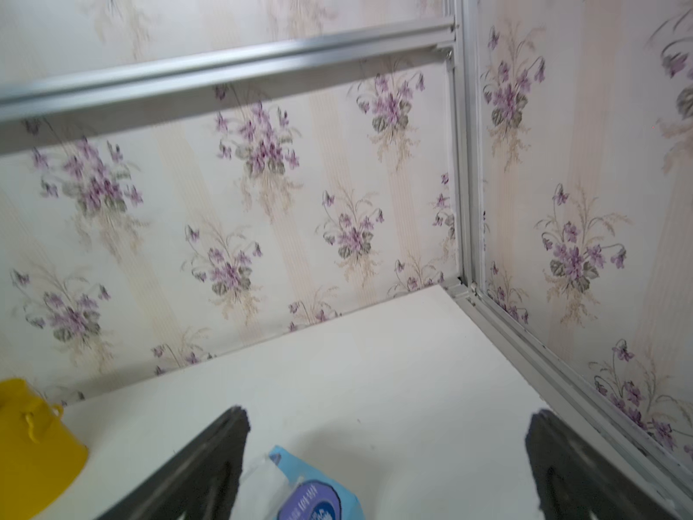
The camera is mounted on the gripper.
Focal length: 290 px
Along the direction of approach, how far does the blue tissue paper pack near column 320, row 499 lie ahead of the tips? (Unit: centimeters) approx. 6.0 centimeters
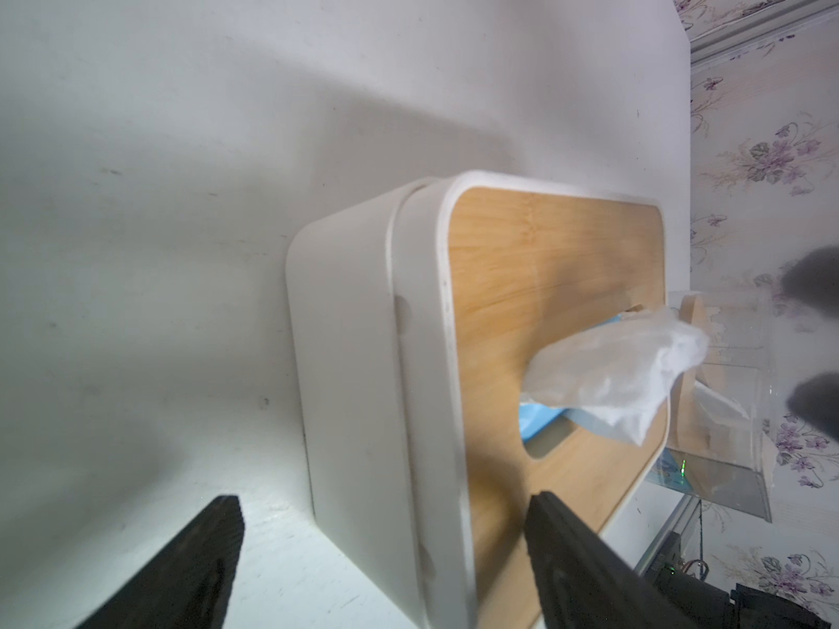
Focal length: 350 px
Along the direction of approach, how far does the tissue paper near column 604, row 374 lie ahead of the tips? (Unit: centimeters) approx. 1.6 centimeters
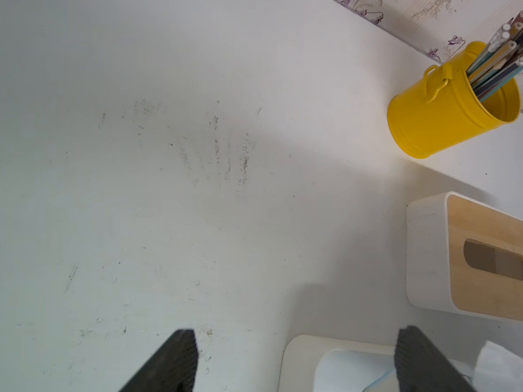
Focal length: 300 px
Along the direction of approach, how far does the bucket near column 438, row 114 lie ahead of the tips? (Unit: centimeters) approx. 26.7 centimeters
